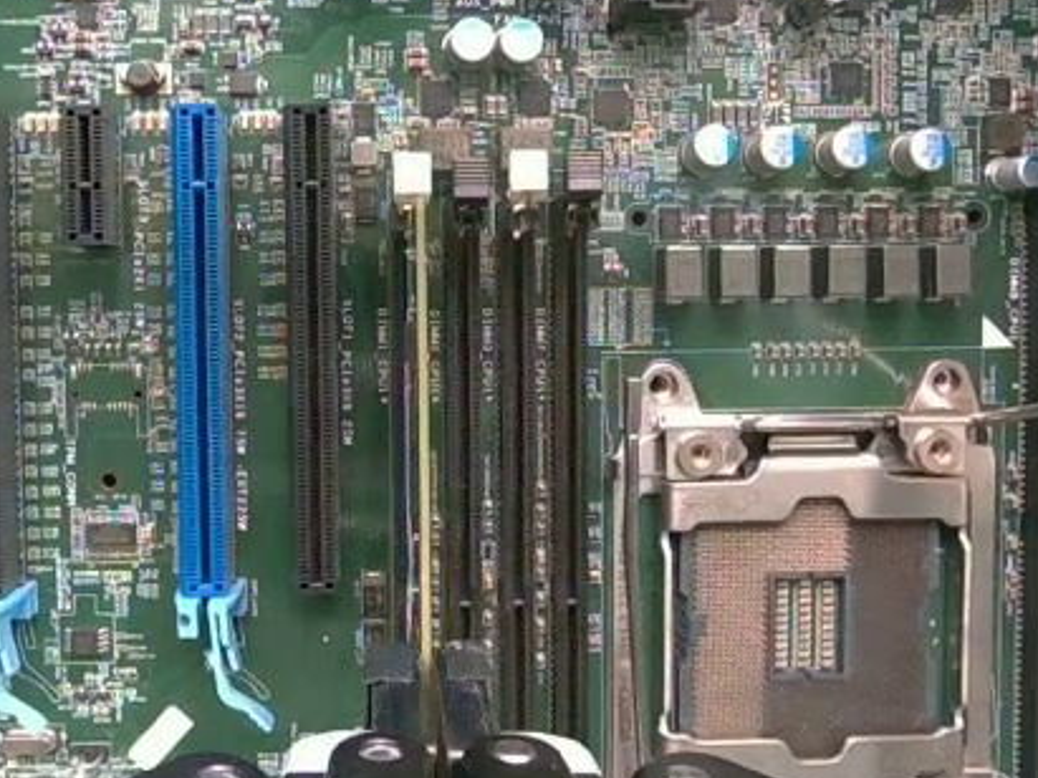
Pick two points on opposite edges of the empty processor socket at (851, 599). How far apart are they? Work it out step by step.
Actual span ≈ 6.5 cm
Edge pixels: (668, 599), (993, 599)
Span in the image = 993 − 668 = 325 px
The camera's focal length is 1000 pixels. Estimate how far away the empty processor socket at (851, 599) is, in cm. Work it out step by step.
Distance = focal length × actual span / span in the image = 1000 × 6.5 / 325 = 20.0 cm
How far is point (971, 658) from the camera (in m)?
0.193
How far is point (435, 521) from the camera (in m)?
0.189
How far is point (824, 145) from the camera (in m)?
0.186
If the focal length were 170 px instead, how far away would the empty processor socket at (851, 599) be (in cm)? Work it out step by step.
Distance = focal length × actual span / span in the image = 170 × 6.5 / 325 = 3.4 cm
